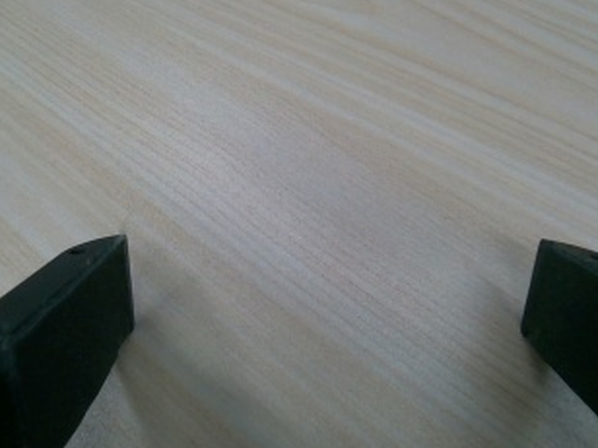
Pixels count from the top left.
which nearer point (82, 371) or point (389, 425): point (82, 371)
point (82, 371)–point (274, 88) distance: 9.9 centimetres
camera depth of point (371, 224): 11.2 centimetres
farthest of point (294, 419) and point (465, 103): point (465, 103)
